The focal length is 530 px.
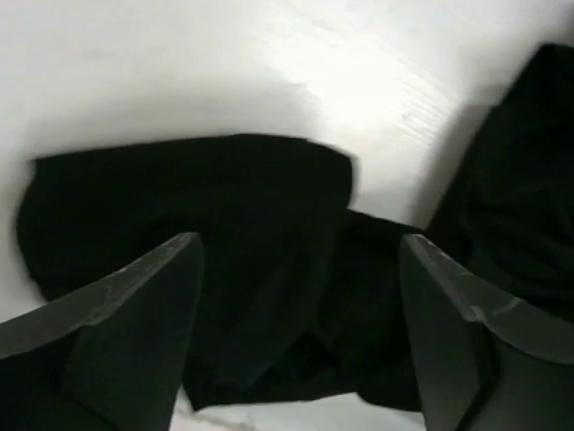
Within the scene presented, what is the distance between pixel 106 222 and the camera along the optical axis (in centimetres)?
32.5

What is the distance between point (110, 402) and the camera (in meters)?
0.09

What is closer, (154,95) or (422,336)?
(422,336)

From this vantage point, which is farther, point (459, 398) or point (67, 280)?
point (67, 280)

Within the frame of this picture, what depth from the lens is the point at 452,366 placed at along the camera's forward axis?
0.09 meters

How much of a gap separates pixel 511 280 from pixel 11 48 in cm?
39.2

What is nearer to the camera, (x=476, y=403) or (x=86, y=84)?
(x=476, y=403)

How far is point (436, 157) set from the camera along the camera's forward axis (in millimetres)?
398

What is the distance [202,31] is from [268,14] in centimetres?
4.4

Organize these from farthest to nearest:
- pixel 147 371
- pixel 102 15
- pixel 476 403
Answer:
pixel 102 15, pixel 147 371, pixel 476 403

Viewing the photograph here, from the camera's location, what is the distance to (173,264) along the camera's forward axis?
0.13 meters

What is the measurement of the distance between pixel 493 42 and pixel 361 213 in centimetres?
16.9

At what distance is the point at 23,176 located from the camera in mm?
326

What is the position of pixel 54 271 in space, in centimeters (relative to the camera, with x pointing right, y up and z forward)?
(-13.9, -3.3, 32.9)

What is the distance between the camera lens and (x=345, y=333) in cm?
37.7

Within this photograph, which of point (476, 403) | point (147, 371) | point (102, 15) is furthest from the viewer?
point (102, 15)

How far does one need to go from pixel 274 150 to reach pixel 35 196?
0.478 feet

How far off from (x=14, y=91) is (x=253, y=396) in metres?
0.25

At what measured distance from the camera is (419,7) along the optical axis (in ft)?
1.21

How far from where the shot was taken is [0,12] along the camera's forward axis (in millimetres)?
303

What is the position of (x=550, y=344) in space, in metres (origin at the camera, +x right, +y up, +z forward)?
(0.035, -0.017, 0.068)

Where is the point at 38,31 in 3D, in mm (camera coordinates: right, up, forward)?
(-143, 107, 310)

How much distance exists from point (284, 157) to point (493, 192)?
18.0 centimetres
